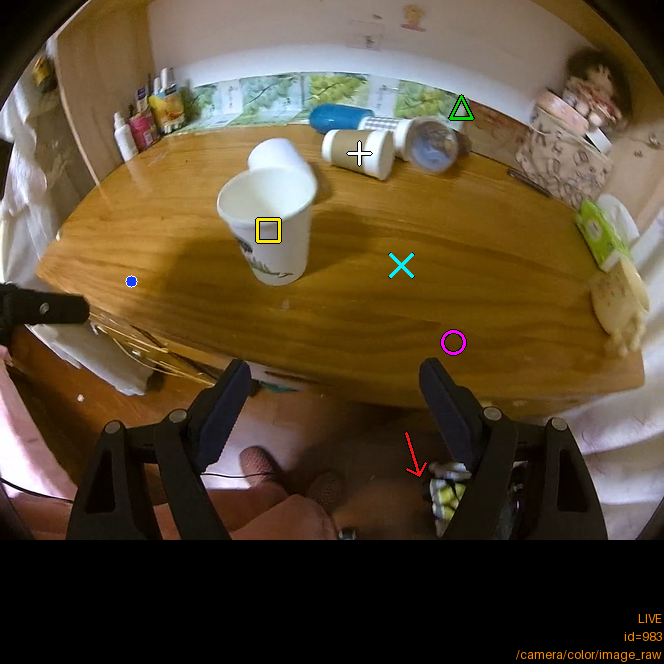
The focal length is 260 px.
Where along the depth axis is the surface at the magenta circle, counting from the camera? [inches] Approx. 7.9 inches.
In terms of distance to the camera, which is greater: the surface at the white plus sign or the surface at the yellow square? The surface at the white plus sign.
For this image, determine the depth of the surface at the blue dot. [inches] Approx. 8.7 inches.
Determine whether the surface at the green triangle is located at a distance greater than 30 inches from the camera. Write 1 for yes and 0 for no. 0
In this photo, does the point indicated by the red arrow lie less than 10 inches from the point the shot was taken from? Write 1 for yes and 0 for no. 0
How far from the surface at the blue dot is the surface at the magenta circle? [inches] Approx. 13.3 inches.
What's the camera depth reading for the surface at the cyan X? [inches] Approx. 9.6 inches.
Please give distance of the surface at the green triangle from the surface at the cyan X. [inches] Approx. 18.1 inches.
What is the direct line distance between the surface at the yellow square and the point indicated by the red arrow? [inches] Approx. 36.5 inches.
